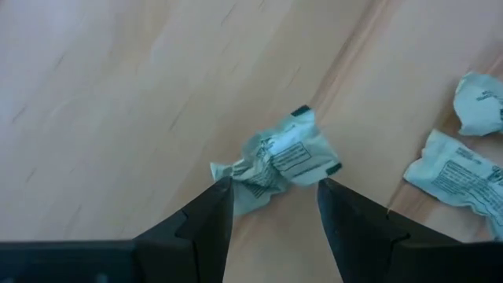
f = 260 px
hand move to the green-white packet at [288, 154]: 0.4 cm right, 1.8 cm up, 0.4 cm back
